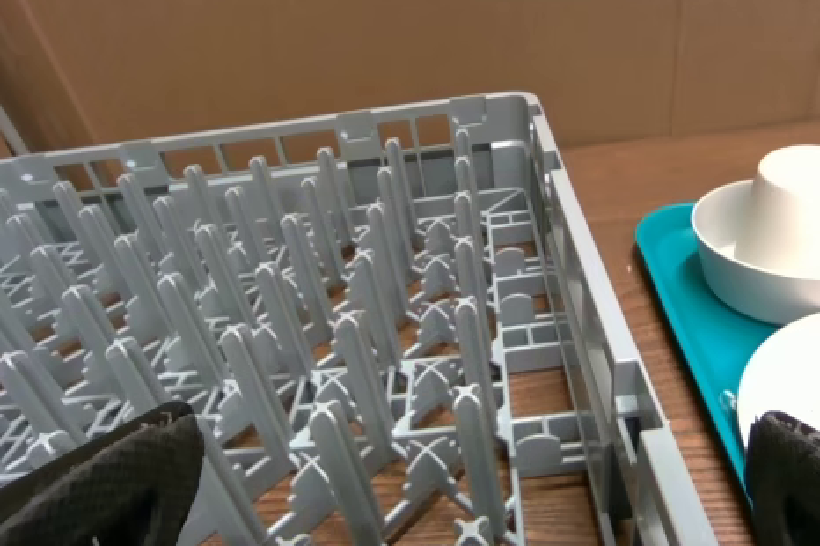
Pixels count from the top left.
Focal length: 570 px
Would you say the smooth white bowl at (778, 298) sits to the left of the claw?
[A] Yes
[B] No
B
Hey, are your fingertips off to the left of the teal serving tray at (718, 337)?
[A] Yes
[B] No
A
